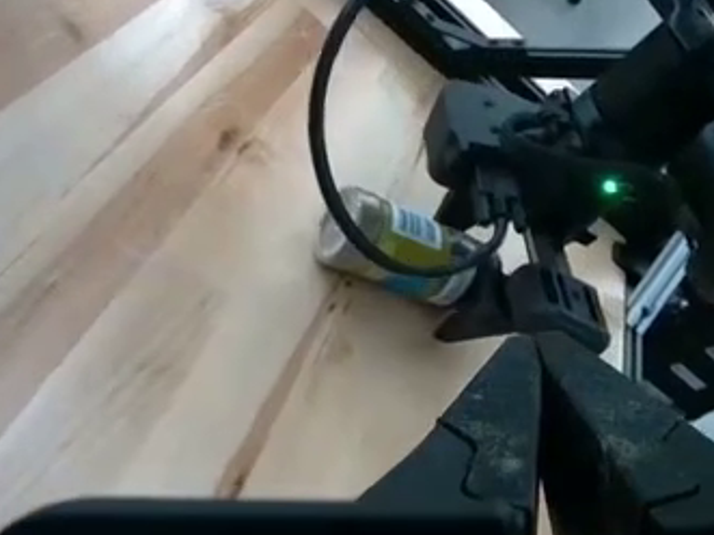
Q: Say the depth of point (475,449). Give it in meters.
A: 0.067 m
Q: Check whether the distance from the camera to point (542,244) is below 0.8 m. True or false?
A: true
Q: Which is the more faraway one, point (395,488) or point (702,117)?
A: point (702,117)
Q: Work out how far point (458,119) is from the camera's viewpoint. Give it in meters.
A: 0.327 m
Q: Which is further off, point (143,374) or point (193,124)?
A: point (193,124)
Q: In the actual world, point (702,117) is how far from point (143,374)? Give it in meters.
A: 0.272 m
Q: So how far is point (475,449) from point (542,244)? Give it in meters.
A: 0.292 m
